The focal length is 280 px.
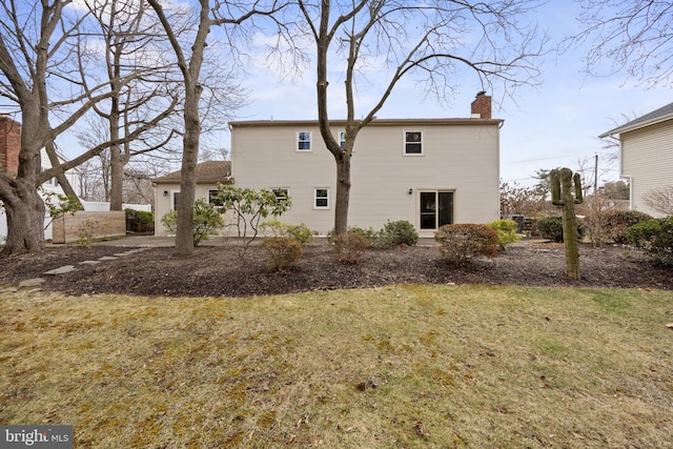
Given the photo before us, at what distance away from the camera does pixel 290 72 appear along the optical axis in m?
8.47

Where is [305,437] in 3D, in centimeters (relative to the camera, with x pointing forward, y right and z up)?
(179, -20, -135)

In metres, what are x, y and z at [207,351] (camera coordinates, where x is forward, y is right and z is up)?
(2.80, -1.28, -1.26)

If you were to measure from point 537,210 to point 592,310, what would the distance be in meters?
14.1

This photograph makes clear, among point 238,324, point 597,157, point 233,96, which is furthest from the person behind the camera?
point 597,157

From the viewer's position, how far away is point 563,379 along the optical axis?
238cm

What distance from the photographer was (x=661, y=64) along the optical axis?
4246 millimetres

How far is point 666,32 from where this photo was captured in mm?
4129

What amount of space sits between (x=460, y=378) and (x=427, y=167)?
11500 mm

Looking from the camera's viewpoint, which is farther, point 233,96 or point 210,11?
point 233,96

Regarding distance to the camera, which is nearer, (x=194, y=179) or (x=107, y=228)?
(x=194, y=179)

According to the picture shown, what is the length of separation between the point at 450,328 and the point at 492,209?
10940 millimetres

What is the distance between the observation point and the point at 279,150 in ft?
42.8

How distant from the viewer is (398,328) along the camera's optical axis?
329 centimetres

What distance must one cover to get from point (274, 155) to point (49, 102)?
296 inches

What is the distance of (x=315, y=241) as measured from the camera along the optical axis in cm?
1143

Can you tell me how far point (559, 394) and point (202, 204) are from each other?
7461mm

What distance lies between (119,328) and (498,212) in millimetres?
13554

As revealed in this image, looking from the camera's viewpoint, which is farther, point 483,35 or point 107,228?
point 107,228

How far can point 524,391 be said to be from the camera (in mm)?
2221

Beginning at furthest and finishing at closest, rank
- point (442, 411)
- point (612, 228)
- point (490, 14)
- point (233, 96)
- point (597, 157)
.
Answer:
point (597, 157) → point (233, 96) → point (612, 228) → point (490, 14) → point (442, 411)

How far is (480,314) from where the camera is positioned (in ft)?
12.1

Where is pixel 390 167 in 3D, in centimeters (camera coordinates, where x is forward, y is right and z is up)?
(1288, 247, 259)
